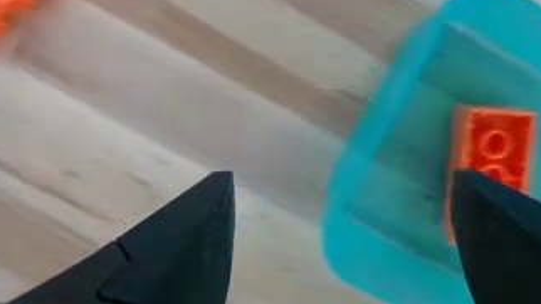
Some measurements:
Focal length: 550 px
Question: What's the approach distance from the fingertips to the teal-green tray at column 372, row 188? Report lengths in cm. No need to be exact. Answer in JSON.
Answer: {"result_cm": 14}

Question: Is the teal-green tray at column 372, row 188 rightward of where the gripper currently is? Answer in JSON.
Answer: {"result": true}

